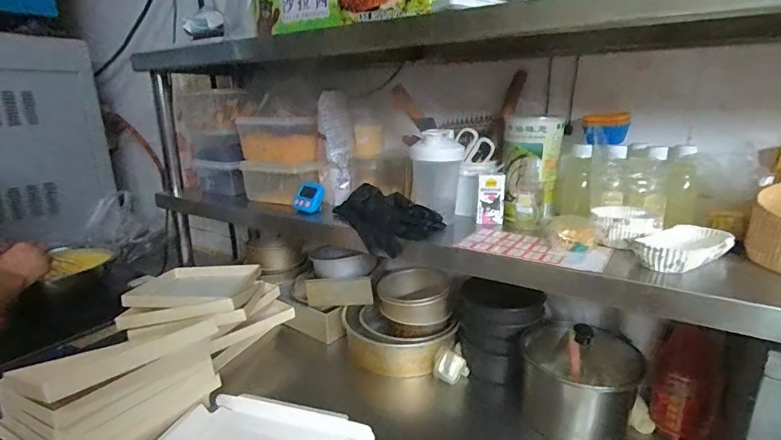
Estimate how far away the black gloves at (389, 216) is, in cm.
77.6
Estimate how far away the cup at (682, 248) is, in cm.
56.0
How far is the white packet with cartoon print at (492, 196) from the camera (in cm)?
74.7
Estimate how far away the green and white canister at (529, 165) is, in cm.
74.1
